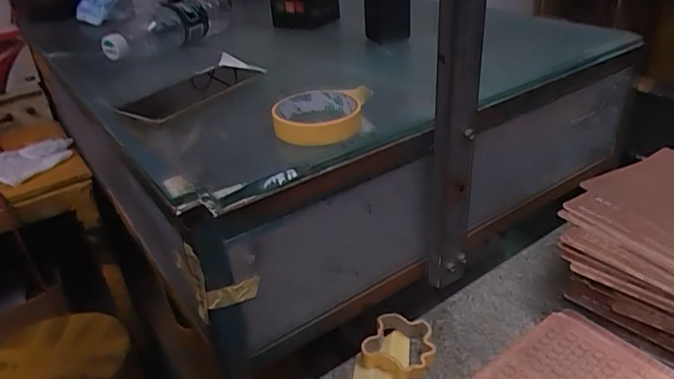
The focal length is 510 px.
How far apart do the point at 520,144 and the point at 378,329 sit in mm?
275

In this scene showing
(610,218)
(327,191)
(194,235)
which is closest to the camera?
(194,235)

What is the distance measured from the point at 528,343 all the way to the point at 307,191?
27.2 cm

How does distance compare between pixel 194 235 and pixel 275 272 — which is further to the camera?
pixel 275 272

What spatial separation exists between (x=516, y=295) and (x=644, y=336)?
14.0 cm

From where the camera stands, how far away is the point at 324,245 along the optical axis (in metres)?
0.471

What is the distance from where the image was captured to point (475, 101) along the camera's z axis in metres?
0.512

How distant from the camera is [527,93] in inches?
22.73

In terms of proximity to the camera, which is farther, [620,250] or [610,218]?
[610,218]

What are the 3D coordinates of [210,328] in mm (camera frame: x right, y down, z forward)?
(-109, 120, 441)

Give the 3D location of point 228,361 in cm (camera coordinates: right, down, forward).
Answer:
(-9.7, 15.4, 45.8)

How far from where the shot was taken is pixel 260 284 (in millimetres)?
444

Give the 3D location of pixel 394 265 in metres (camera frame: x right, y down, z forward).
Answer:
(0.061, 0.081, 0.546)

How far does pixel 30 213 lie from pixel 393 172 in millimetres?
648

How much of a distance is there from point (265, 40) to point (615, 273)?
592mm

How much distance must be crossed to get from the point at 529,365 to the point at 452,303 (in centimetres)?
14.1

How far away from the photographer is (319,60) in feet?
2.339

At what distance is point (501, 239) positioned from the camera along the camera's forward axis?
0.917 metres

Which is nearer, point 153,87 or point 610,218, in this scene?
point 610,218

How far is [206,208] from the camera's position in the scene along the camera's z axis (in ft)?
1.309

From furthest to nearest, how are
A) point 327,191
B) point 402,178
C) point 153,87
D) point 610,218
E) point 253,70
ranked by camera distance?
point 153,87 → point 253,70 → point 610,218 → point 402,178 → point 327,191

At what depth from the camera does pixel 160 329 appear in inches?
37.38

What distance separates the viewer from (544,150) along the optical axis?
0.643m
